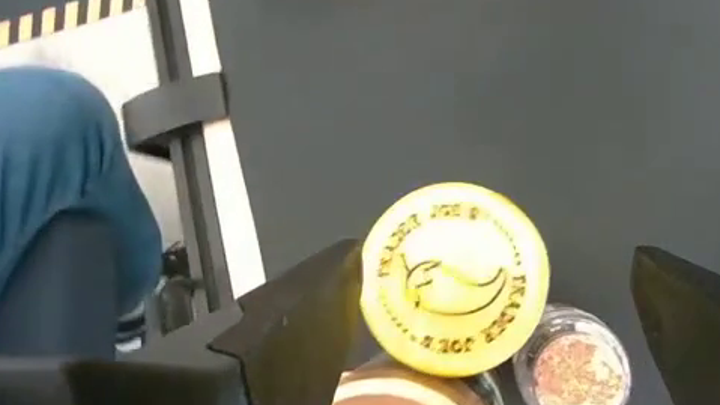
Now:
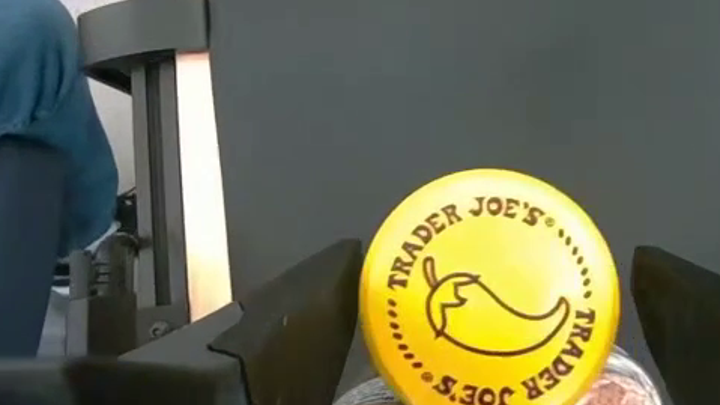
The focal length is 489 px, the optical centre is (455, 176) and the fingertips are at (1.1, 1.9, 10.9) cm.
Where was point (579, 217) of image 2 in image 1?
[510, 209]
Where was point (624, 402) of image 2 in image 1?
[591, 356]
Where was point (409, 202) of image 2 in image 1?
[386, 215]
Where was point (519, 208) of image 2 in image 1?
[462, 209]
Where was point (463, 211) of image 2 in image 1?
[423, 217]
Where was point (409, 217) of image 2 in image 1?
[386, 227]
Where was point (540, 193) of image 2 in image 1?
[479, 196]
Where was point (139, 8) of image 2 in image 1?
[168, 91]
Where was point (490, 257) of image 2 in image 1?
[446, 247]
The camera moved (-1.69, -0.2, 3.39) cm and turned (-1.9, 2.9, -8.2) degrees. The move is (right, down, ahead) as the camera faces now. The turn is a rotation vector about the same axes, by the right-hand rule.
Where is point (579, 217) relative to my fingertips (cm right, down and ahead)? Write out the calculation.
Match in image 1: (510, 209)
Lens distortion: small
Corrected for the turn = (510, 209) rotated by (1.9, -2.9, 8.2) degrees = (481, 198)
Parallax in x = 481 - 579 = -98 px
Pixels from centre = 481 - 455 = 26 px
Depth = (focal length * move right - pixels from centre * move ahead) / parallax = (489 * (-1.69) - 26 * 3.39) / (-98) = (-826.41 - 88.14) / (-98) = -914.55 / (-98) = 9.3 cm
Right of the camera = (x - centre x) * depth / focal length = (579 - 455) * 9.3 / 489 = 2.4 cm
Down from the camera = (y - centre y) * depth / focal length = (217 - 176) * 9.3 / 489 = 0.8 cm
From the fingertips = (right, down, depth) - fingertips = (2.4, 0.8, 9.3) - (1.1, 1.9, 10.9) = (1.3, -1.1, -1.6) cm
If I closed now, would that point be between the fingertips? maybe
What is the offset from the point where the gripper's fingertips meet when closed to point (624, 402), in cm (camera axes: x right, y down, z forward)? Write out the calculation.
Match in image 1: (591, 356)
Lens distortion: small
Corrected for the turn = (591, 356) rotated by (1.9, -2.9, 8.2) degrees = (538, 351)
Parallax in x = 538 - 624 = -86 px
Pixels from centre = 538 - 455 = 83 px
Depth = (focal length * move right - pixels from centre * move ahead) / parallax = (489 * (-1.69) - 83 * 3.39) / (-86) = (-826.41 - 281.37) / (-86) = -1107.78 / (-86) = 12.9 cm
Right of the camera = (x - centre x) * depth / focal length = (624 - 455) * 12.9 / 489 = 4.5 cm
Down from the camera = (y - centre y) * depth / focal length = (402 - 176) * 12.9 / 489 = 6.0 cm
From the fingertips = (right, down, depth) - fingertips = (4.5, 6.0, 12.9) - (1.1, 1.9, 10.9) = (3.4, 4.1, 2.0) cm
If I closed now, would that point be between the fingertips? no
